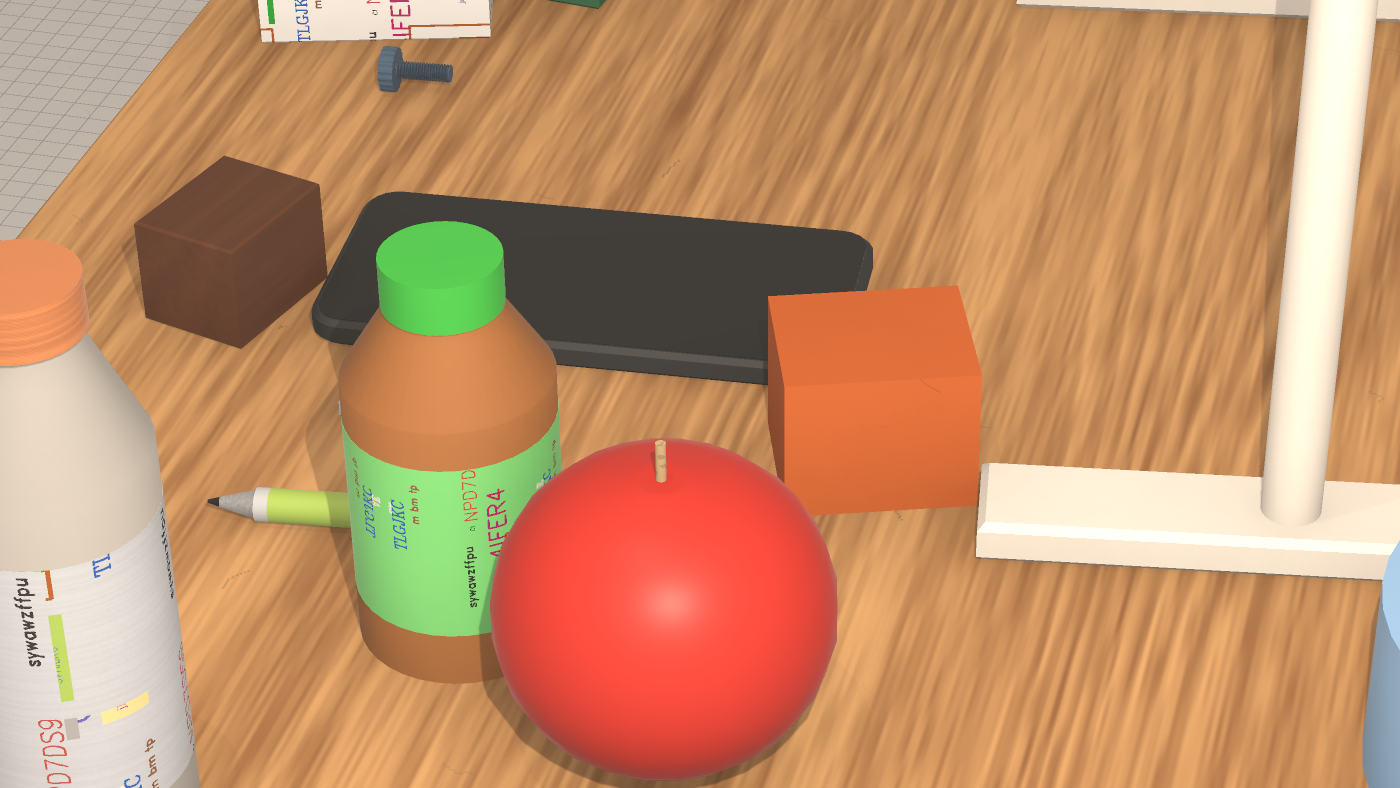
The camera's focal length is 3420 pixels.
* **viewer distance to the spot at <105, 626>:** 30 inches
* **camera range to the spot at <1148, 749>:** 32 inches
* **est. distance the phone at <616, 280> to the spot at <679, 389>:** 2 inches
* **range to the bottle at <441, 447>:** 32 inches
* **the phone at <616, 280> camera depth:** 39 inches
* **closer: the spot at <822, 224> or the spot at <165, 684>:** the spot at <165, 684>
* **the block at <231, 251> range from camera:** 37 inches
* **measured distance the block at <231, 251> to the bottle at <441, 447>:** 7 inches
